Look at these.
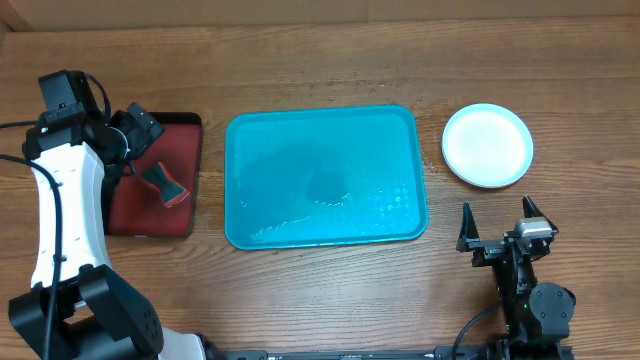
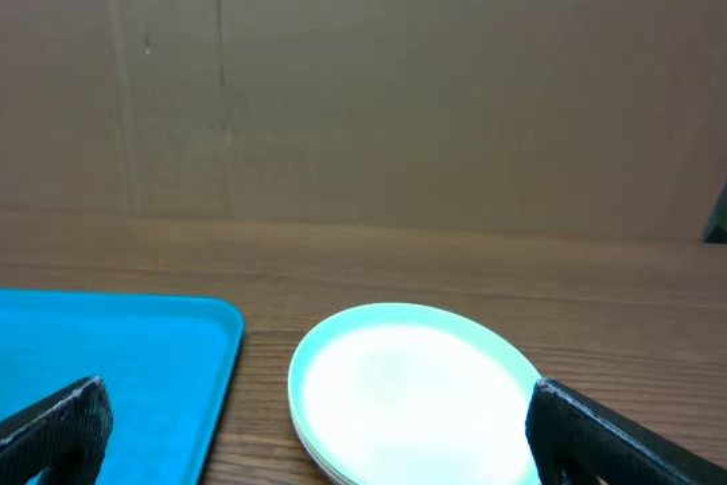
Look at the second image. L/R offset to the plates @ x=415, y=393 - Right: 7cm.
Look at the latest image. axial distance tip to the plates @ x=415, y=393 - 18cm.
